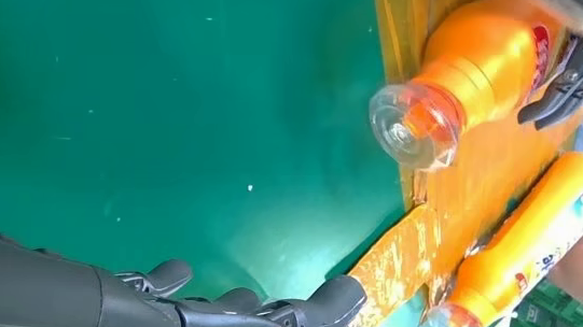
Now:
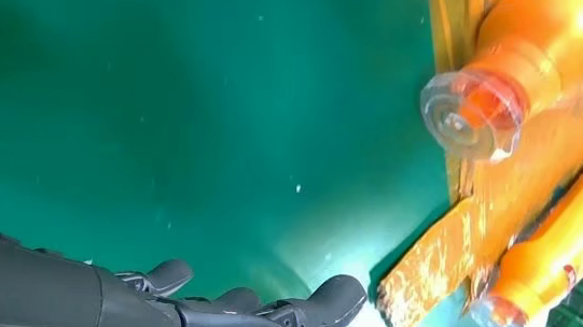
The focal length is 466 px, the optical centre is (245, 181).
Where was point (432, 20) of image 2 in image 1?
[380, 31]
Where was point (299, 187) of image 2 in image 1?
[250, 188]
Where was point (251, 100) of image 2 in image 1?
[201, 98]
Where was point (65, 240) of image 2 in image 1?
[10, 228]
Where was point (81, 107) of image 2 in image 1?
[28, 96]
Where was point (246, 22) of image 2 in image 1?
[194, 22]
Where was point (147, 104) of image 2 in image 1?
[95, 97]
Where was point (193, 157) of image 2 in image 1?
[143, 151]
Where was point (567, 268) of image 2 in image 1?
[518, 276]
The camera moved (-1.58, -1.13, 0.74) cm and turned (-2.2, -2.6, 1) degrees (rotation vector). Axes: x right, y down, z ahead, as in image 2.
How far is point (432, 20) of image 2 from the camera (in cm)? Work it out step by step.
In image 1: (380, 31)
Lens distortion: small
Without the rotation = (380, 31) rotated by (2.2, 2.6, -1) degrees = (402, 6)
Disparity in x = 402 - 432 = -30 px
Pixels from centre = 402 - 245 = 157 px
Depth = (focal length * move right - pixels from centre * move ahead) / disparity = (466 * (-1.58) - 157 * 0.74) / (-30) = (-736.28 - 116.18) / (-30) = -852.46 / (-30) = 28.4 cm
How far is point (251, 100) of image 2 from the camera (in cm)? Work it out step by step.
In image 1: (201, 98)
Lens distortion: small
Without the rotation = (201, 98) rotated by (2.2, 2.6, -1) degrees = (220, 80)
Disparity in x = 220 - 251 = -31 px
Pixels from centre = 220 - 245 = -25 px
Depth = (focal length * move right - pixels from centre * move ahead) / disparity = (466 * (-1.58) - (-25) * 0.74) / (-31) = (-736.28 - (-18.5)) / (-31) = -717.78 / (-31) = 23.2 cm
